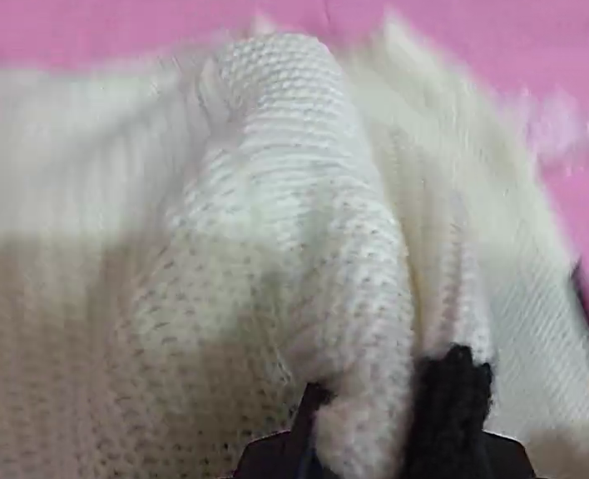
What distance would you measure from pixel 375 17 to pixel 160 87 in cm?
13.8

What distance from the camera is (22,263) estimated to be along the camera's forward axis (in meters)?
0.18

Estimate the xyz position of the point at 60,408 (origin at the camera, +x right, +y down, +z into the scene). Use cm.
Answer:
(-8.1, 5.4, 15.5)

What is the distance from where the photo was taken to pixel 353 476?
0.293 feet

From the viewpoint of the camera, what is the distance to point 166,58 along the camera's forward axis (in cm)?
22.8

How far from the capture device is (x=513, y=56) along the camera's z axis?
0.30 meters

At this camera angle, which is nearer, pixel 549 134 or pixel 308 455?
pixel 308 455

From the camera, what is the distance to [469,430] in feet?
0.29

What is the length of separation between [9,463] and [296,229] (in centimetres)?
13.0

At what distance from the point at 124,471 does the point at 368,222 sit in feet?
0.29

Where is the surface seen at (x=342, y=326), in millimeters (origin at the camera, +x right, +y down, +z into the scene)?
(10, 18, 104)

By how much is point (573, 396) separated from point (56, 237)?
0.24m

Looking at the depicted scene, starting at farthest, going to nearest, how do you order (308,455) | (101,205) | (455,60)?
(455,60) > (101,205) > (308,455)

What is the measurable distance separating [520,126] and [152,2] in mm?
219

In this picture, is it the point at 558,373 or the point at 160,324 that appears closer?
the point at 160,324

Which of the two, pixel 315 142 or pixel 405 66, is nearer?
pixel 315 142

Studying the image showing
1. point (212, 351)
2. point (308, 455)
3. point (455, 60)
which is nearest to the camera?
point (308, 455)

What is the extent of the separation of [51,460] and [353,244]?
125mm

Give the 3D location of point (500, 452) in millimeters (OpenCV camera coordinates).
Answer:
(37, 39, 83)

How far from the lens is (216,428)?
0.401 ft

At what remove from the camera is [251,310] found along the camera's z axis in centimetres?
12.4

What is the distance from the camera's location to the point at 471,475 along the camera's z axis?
81 mm

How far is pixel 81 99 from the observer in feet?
0.69
